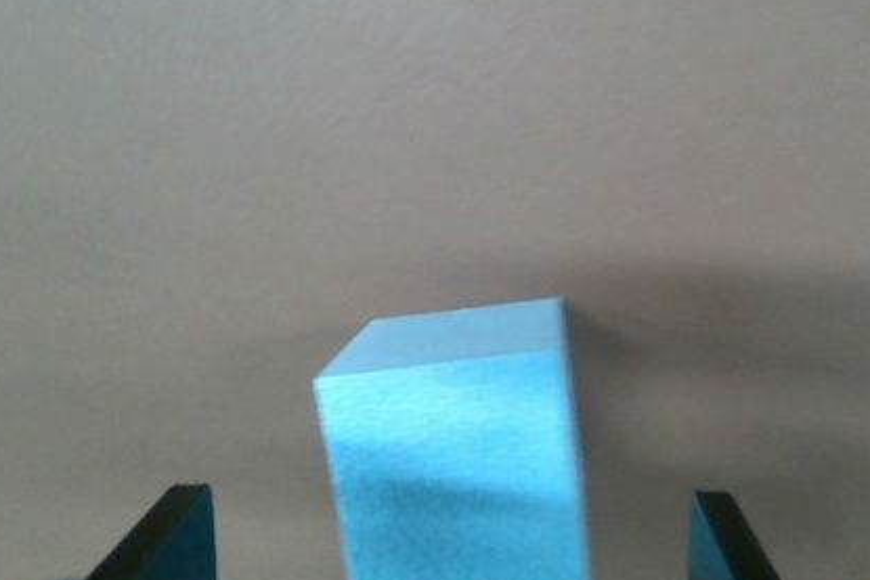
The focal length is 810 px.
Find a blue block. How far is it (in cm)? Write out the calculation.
Position in the image: (449, 428)
Opposite edges: (329, 467), (577, 441)
Apparent span = sqrt((577 - 329)^2 + (467 - 441)^2) = 249 px
Actual span: about 5.7 cm
Depth = focal length * actual span / apparent span = 810 * 5.7 / 249 = 18.5 cm
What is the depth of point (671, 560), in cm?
26.3
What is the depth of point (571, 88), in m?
0.247
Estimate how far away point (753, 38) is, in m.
0.242
